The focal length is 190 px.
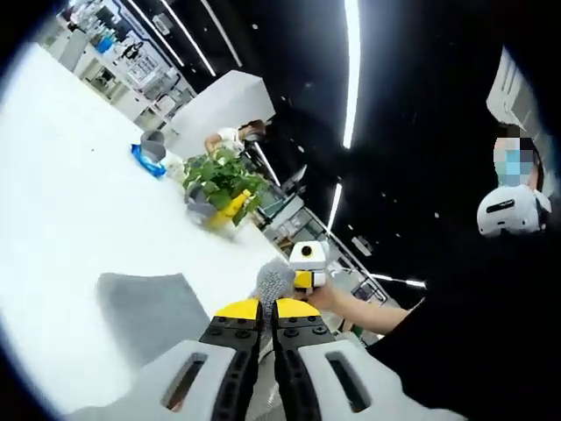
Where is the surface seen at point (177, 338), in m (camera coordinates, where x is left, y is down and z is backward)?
(0.133, 0.173, -0.188)

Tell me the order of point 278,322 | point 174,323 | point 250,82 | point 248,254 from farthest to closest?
1. point 250,82
2. point 248,254
3. point 174,323
4. point 278,322

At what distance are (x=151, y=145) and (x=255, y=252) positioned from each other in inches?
29.27

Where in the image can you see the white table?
(61, 202)

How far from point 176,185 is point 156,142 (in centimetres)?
23.8

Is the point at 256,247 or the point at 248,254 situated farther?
the point at 256,247

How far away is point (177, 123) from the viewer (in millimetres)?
2975

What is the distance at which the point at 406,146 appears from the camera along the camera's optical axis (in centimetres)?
194.0

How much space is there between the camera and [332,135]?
3076 mm

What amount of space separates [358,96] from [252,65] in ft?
8.371

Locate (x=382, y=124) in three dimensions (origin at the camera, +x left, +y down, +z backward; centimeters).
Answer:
(-149.9, -120.8, -201.3)

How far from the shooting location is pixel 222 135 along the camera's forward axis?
1.663 metres

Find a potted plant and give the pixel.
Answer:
(219, 180)

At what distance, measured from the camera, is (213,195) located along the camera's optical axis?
0.676m

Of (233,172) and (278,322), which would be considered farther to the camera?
(233,172)

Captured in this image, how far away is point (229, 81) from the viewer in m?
3.104

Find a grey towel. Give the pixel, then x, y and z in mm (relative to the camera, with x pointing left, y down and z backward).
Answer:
(148,307), at (172, 130, -188)

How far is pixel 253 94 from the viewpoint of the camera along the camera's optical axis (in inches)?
121.07

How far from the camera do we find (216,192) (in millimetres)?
679

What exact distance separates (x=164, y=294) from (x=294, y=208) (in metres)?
6.476
